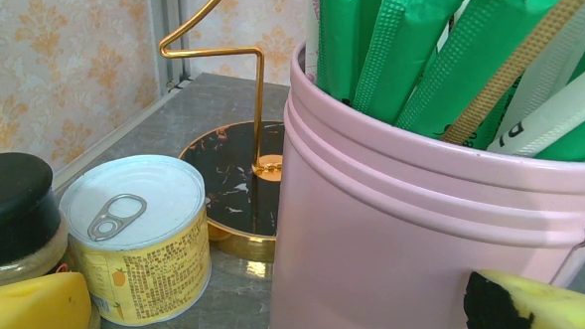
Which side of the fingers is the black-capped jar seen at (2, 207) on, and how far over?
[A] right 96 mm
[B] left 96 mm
B
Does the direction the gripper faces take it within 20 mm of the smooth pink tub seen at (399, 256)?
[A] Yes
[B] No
B
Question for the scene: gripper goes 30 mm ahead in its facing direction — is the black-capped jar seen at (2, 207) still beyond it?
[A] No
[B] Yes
B
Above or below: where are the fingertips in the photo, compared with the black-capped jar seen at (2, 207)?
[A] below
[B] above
A
